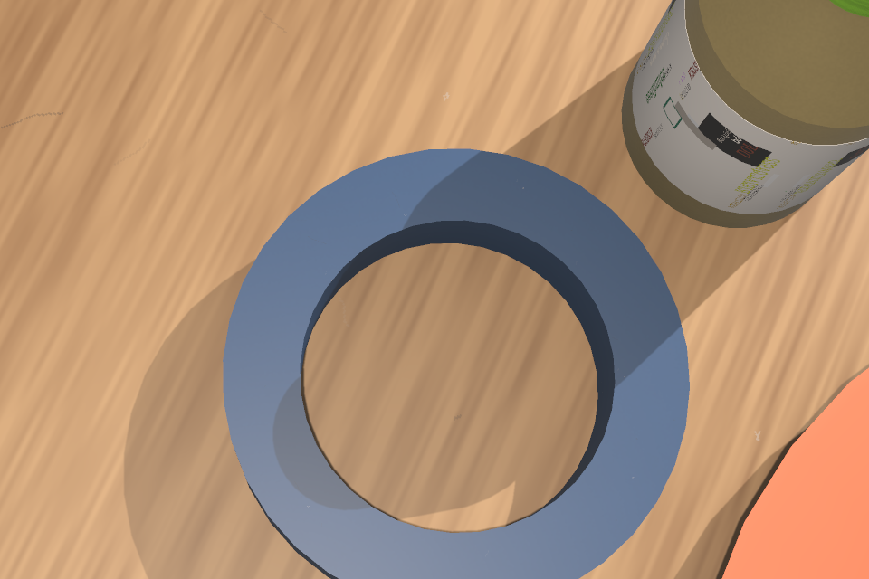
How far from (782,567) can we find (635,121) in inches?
4.61

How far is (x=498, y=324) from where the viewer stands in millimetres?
426

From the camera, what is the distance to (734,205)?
1.362 ft

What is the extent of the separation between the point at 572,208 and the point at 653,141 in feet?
0.090

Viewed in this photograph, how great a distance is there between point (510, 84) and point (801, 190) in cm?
8.4

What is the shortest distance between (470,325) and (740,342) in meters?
0.070

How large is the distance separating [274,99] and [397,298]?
0.062 m

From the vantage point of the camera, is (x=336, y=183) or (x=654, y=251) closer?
(x=336, y=183)

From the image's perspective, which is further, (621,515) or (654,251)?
(654,251)

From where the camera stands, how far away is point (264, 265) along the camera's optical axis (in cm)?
40.0

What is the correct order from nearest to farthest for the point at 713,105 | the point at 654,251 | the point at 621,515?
the point at 713,105, the point at 621,515, the point at 654,251

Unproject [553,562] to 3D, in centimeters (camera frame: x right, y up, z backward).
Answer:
(2.8, -6.4, -39.0)

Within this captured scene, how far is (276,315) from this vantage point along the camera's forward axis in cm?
39.7

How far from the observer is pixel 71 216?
423mm

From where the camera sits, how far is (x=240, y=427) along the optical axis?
0.391m

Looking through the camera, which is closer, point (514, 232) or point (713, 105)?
point (713, 105)

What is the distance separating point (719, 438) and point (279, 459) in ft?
0.376

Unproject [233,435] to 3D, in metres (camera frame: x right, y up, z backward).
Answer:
(-0.047, -0.034, -0.391)

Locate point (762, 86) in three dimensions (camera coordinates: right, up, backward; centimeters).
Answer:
(6.9, 4.3, -34.8)

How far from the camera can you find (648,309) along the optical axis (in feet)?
1.327

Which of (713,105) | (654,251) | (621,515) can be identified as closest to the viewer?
(713,105)

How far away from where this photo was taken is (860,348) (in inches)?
16.99

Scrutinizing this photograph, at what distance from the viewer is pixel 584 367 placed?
1.394ft
